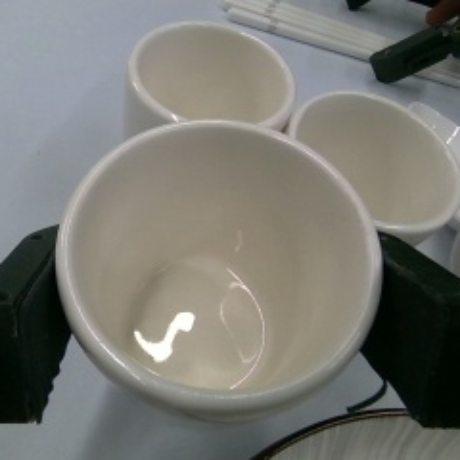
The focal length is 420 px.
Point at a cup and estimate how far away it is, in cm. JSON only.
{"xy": [207, 73], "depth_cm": 17.9}
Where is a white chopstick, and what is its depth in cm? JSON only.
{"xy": [307, 22], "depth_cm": 29.2}
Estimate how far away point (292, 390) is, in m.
0.068
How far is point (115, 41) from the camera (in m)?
0.262
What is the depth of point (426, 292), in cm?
7.1
